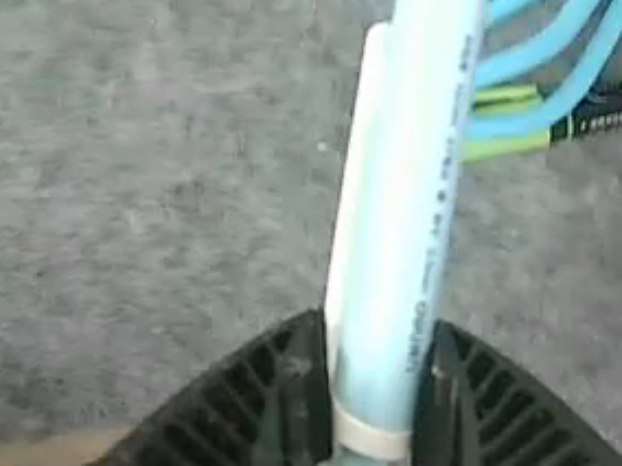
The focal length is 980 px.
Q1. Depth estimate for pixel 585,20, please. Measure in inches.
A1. 8.8 inches

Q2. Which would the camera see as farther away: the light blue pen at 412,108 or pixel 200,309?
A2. pixel 200,309

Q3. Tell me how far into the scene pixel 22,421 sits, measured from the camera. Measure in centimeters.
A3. 25.1 centimeters

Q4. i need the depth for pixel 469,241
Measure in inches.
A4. 9.4 inches

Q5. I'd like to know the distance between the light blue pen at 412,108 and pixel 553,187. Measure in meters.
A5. 0.124 meters

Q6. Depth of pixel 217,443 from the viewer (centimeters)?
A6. 11.1 centimeters

